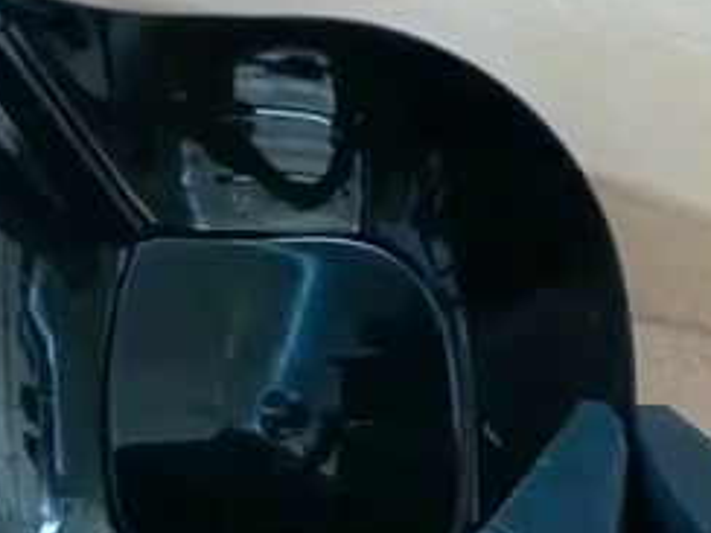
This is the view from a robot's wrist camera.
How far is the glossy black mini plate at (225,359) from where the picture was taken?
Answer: 0.131 m
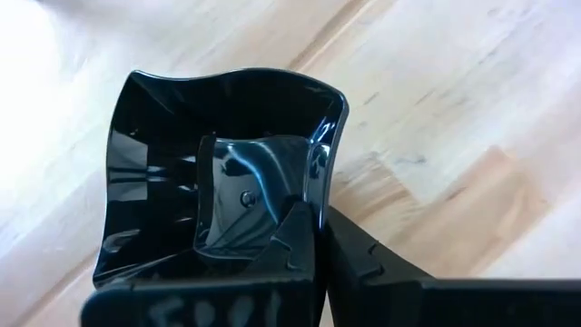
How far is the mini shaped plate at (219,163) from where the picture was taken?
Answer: 0.137 m
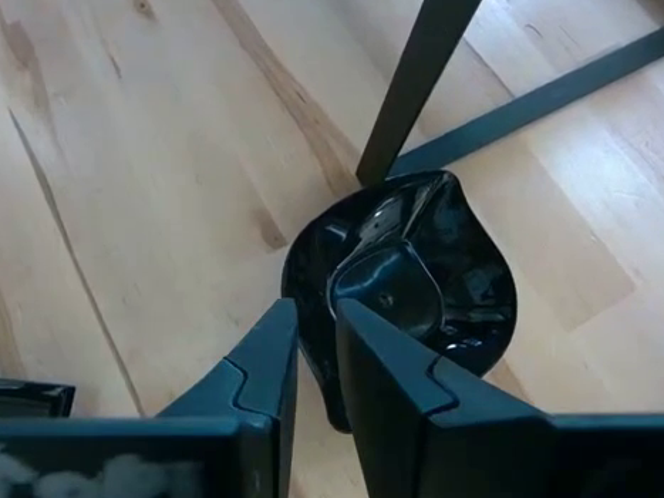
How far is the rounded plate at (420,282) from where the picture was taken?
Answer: 0.189 m
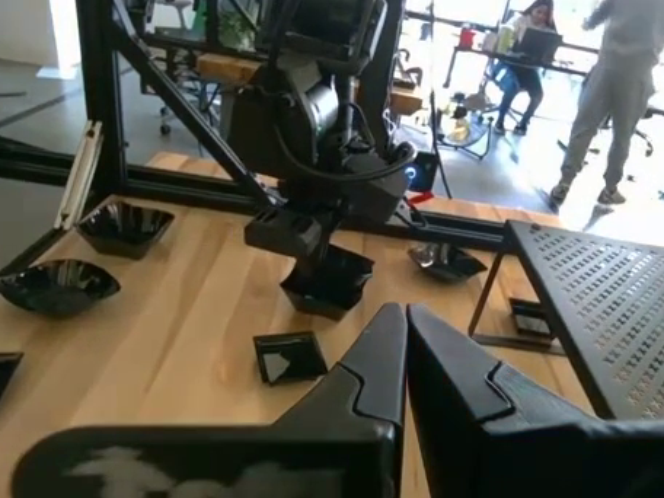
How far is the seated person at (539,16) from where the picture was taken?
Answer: 3.674 m
